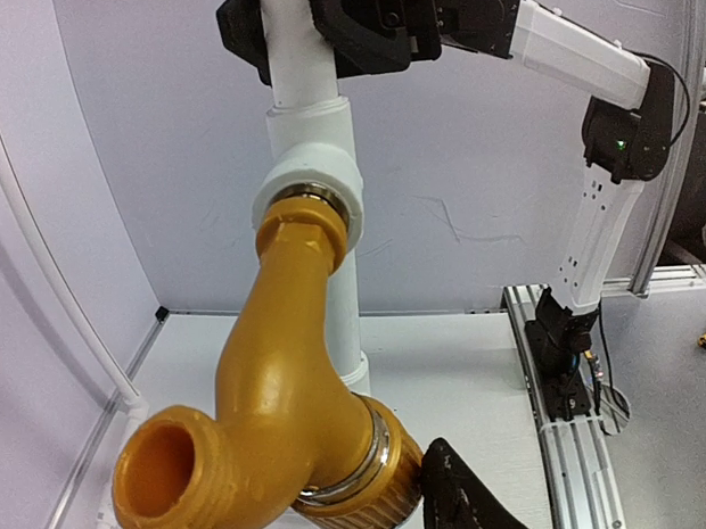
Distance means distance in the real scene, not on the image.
(1) Quick check: how far is the spot at 506,199 from the spot at 632,35?
Solution: 35.2 cm
(2) Need depth of the spot at 506,199 from the camera.
Solution: 61.0 cm
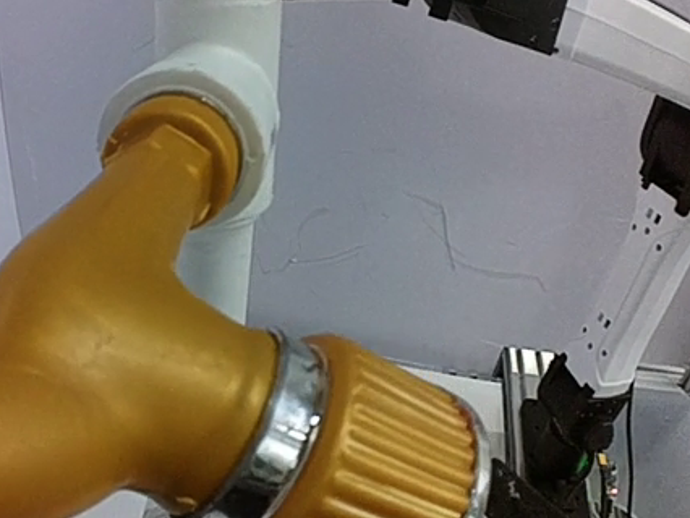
(3) Quick check: how far is the spot at 580,497 from the spot at 480,339?
Solution: 26.0 cm
(4) Need depth of the spot at 580,497 from the camera.
Solution: 52.9 cm
